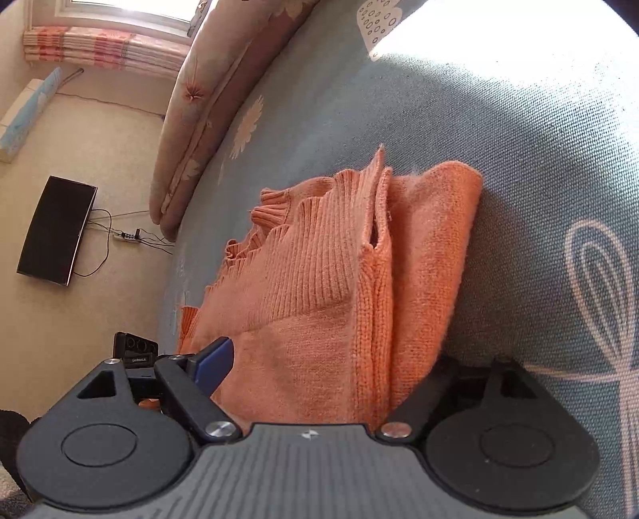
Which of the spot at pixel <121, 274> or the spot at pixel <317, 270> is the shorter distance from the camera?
The spot at pixel <317, 270> is nearer the lens.
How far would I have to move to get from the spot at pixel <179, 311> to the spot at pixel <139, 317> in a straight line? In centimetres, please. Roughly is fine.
About 126 centimetres.
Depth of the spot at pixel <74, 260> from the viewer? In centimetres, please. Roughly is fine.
Roughly 152 centimetres.
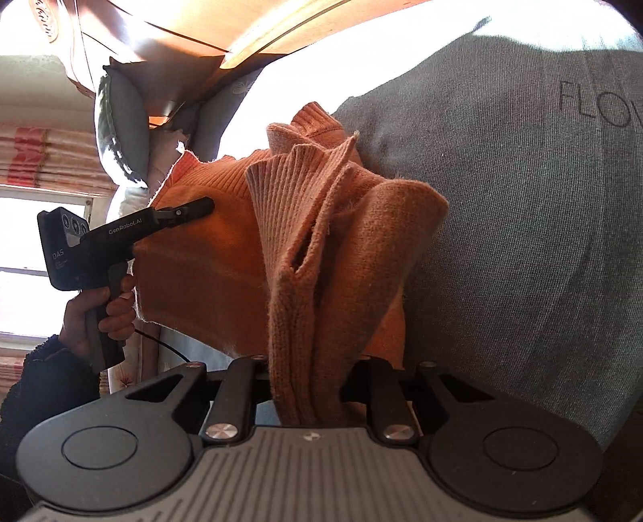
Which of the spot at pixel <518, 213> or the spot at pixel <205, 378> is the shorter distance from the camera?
The spot at pixel <205, 378> is nearer the lens.
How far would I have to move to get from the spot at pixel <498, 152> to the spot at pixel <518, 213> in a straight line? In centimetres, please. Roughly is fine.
About 4 centimetres.
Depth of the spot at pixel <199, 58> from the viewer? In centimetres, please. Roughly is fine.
Roughly 47 centimetres.
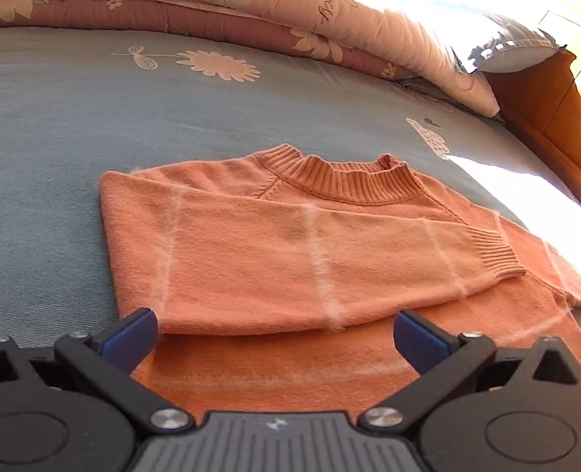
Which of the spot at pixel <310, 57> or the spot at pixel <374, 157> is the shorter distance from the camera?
The spot at pixel <374, 157> is nearer the lens.
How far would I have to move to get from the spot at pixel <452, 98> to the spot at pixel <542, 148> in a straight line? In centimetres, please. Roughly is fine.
About 31 centimetres.
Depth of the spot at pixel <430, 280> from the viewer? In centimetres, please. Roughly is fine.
Roughly 31 centimetres.
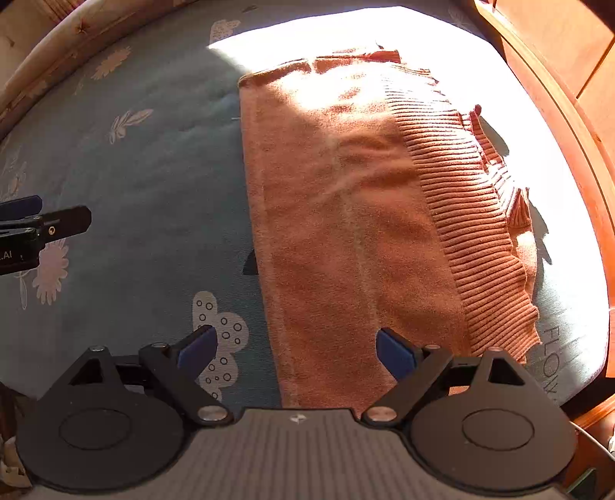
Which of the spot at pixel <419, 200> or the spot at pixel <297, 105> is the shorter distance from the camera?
The spot at pixel <419, 200> is nearer the lens.
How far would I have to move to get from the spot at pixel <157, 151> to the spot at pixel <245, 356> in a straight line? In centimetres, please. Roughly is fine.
About 32 centimetres.
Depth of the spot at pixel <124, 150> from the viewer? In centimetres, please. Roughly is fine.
Roughly 40 centimetres.
